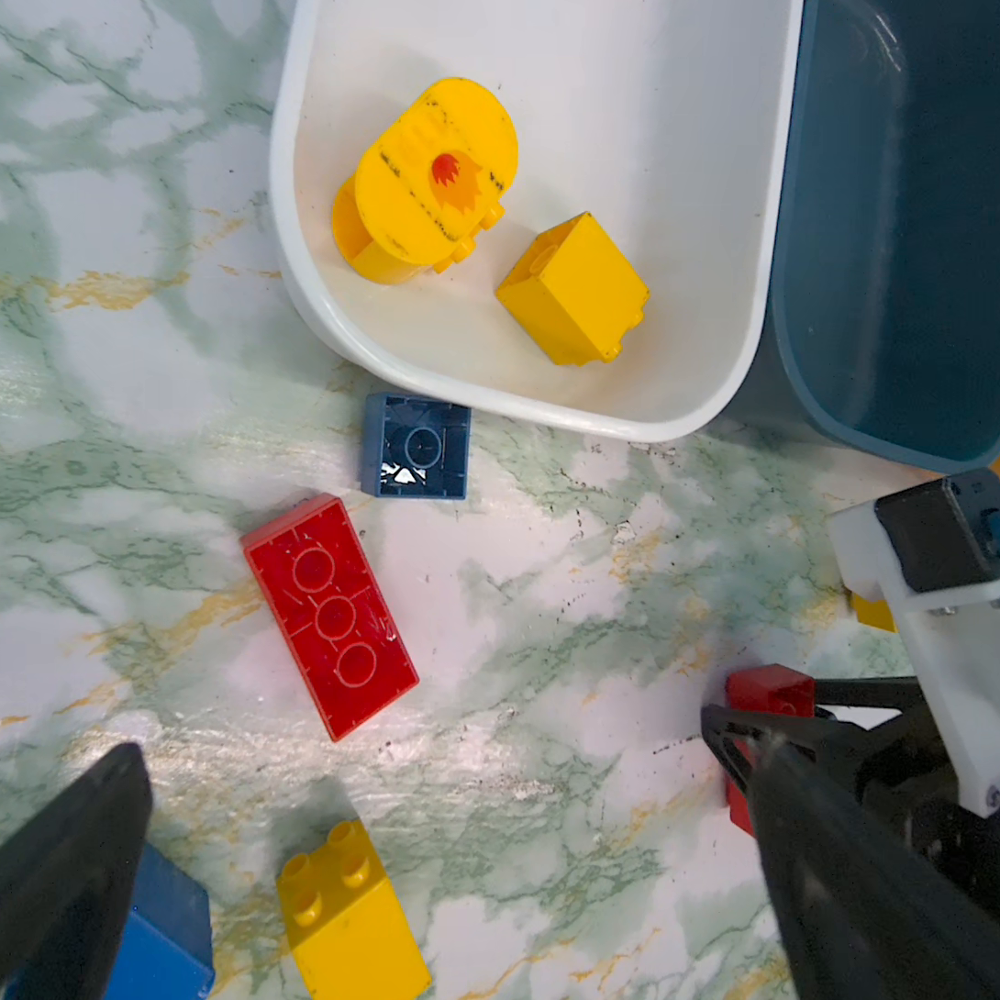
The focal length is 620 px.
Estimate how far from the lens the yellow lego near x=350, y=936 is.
18.3 centimeters
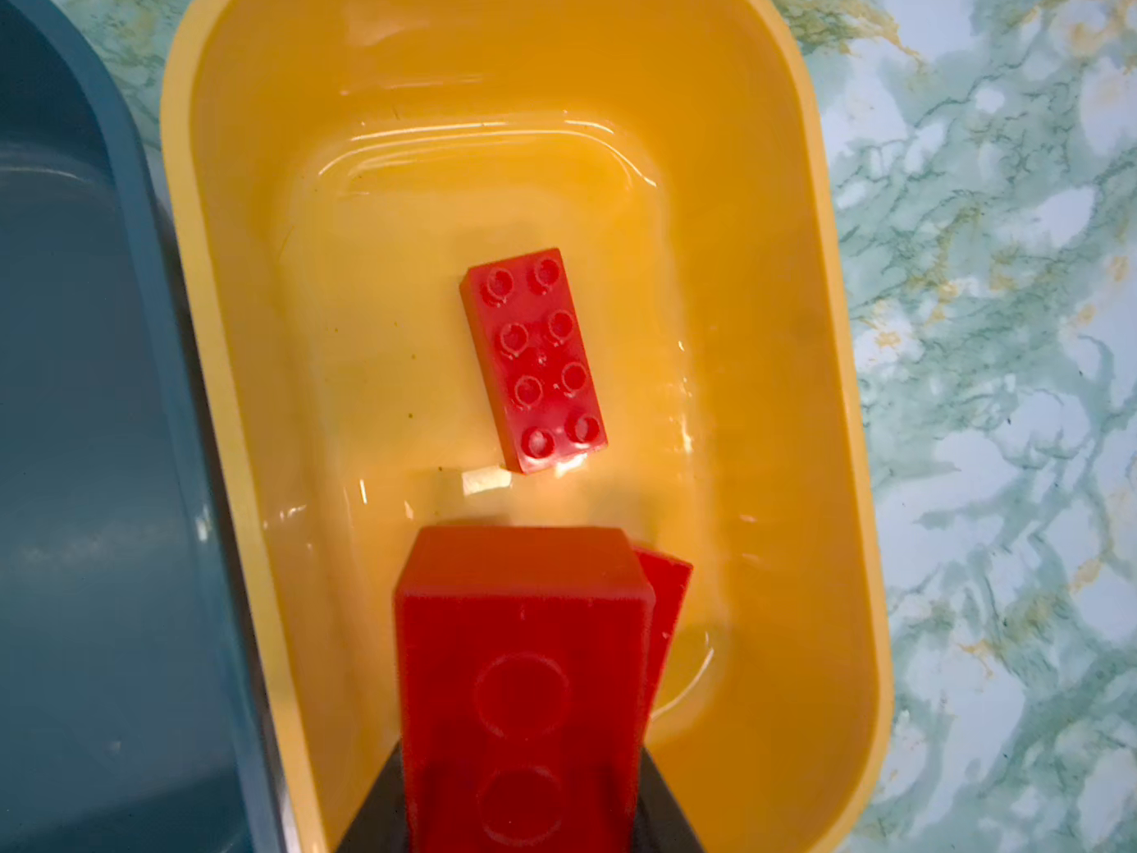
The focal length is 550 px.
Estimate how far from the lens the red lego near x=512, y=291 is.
17.0 centimeters
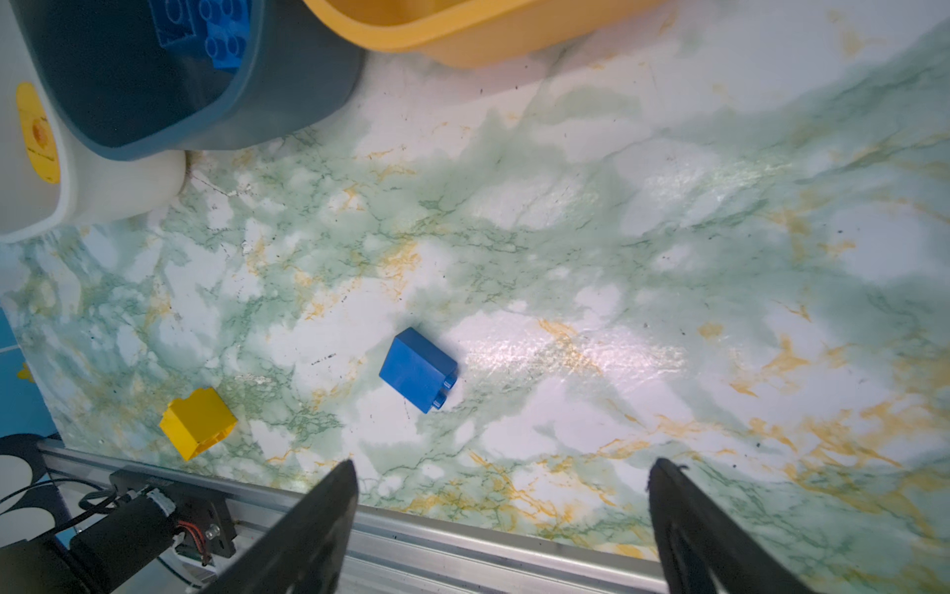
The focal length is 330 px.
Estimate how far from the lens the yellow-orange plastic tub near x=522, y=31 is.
11.7 centimeters
